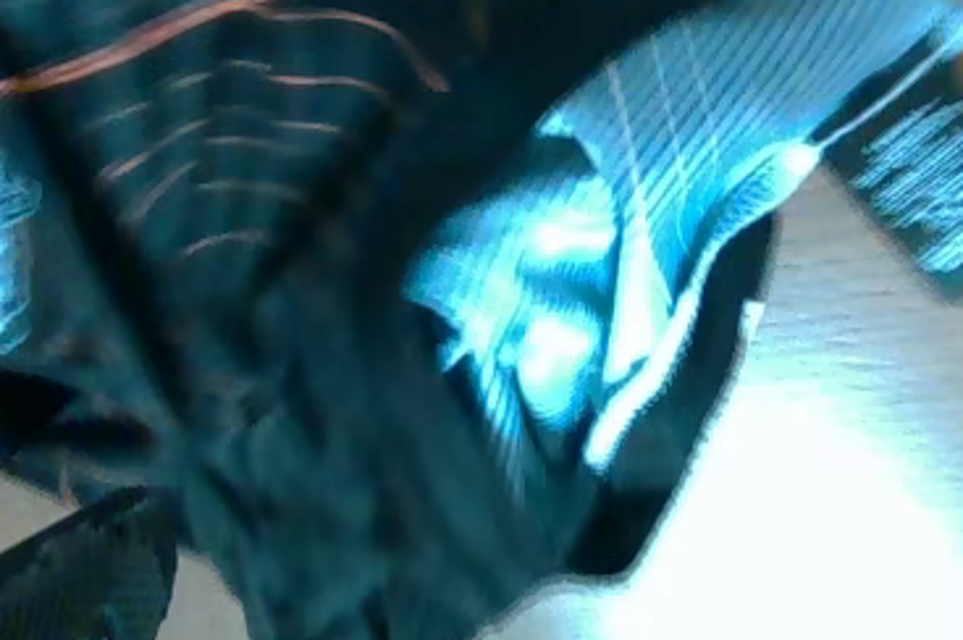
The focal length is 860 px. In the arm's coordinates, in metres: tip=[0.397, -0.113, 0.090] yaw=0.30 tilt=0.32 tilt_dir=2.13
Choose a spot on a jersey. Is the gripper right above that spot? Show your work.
Jersey: pixel (253, 229)
Where the gripper would land: (598, 362)
Gap right in the picture ≈ -0.066 m
Gap up in the picture ≈ 0.024 m
Picture right, in the arm's axes = (cos(yaw), sin(yaw)) = (cos(0.30), sin(0.30)) = (0.955, 0.296)
Picture up, in the arm's axes = (-sin(yaw), cos(yaw)) = (-0.296, 0.955)
Move = gap right * picture right + gap up * picture up = -0.066 * (0.955, 0.296) + 0.024 * (-0.296, 0.955) = (-0.070, 0.003) m
Target = tip + move = (0.397, -0.113) + (-0.070, 0.003) = (0.327, -0.110) m
Length of the move = sqrt((-0.070)^2 + 0.003^2) = 0.070 m
Lined up (within 0.02 m)? 0.070 >= 0.02, so no
